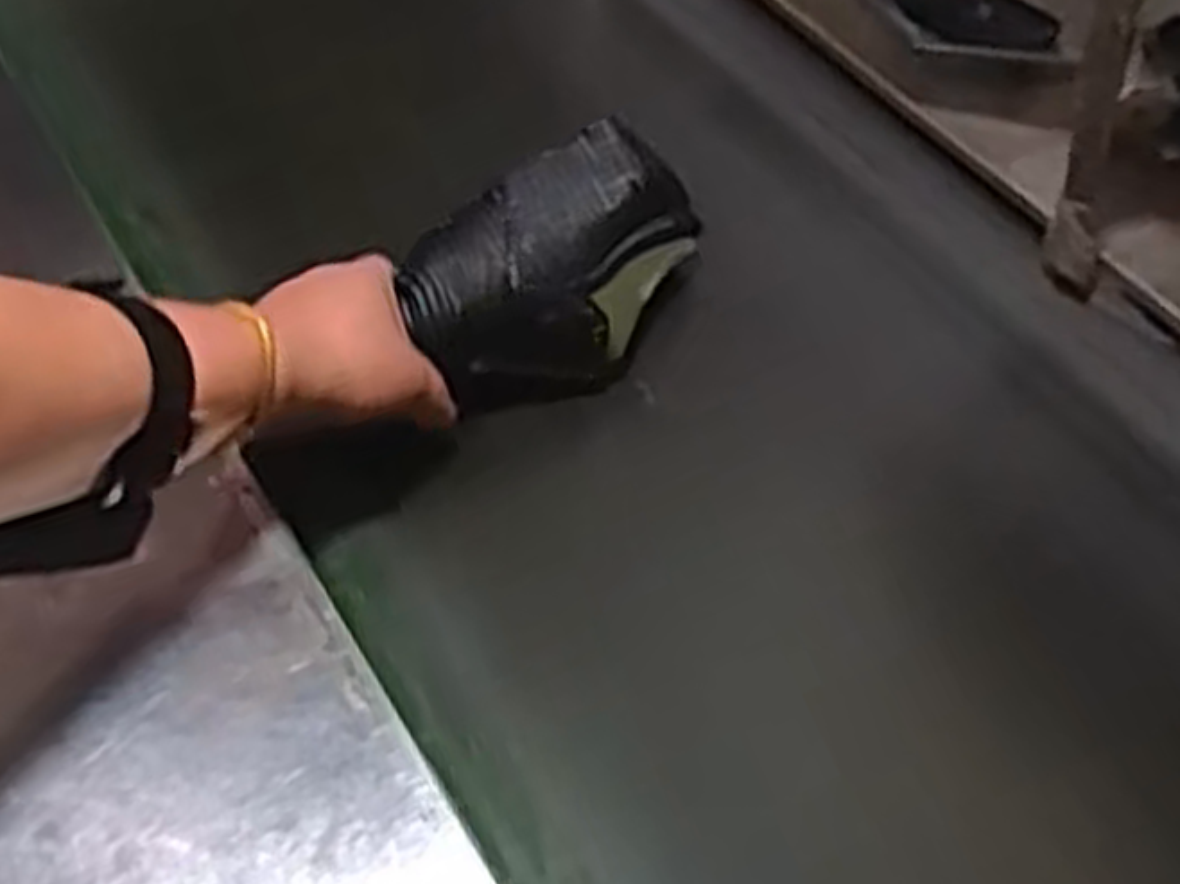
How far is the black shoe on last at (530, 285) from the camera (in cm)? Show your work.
Edges: (431, 362), (687, 190)
True span ≈ 15.9 cm
Apparent span = √((687 - 431)² + (362 - 190)²) = 308 px
Focal length ≈ 1440 px
Distance from the camera = focal length × true span / apparent span = 1440 × 15.9 / 308 = 74.3 cm
